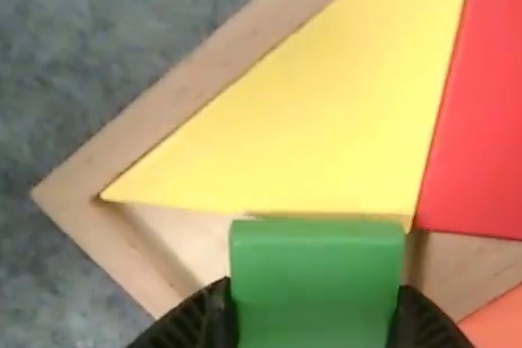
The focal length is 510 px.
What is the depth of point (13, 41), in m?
0.108
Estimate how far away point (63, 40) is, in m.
0.108
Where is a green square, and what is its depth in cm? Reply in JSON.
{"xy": [316, 283], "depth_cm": 10.7}
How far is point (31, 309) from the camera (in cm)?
13.2
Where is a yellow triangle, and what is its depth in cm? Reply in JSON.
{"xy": [322, 131], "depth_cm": 10.7}
